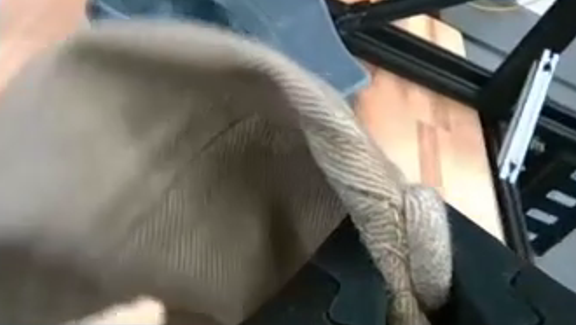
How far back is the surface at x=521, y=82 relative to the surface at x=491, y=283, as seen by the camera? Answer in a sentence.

The surface at x=521, y=82 is more remote from the camera than the surface at x=491, y=283 by 23.4 in.

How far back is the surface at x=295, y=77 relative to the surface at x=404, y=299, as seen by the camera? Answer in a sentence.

The surface at x=295, y=77 is more remote from the camera than the surface at x=404, y=299 by 0.8 in.

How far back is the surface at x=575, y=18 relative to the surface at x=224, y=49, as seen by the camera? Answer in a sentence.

The surface at x=575, y=18 is more remote from the camera than the surface at x=224, y=49 by 19.1 in.

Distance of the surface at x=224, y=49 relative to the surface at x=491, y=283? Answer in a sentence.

The real-world distance between the surface at x=491, y=283 and the surface at x=224, y=49 is approximately 2.5 in.

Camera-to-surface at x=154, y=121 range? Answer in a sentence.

The estimated depth of the surface at x=154, y=121 from the camera is 4.6 in.

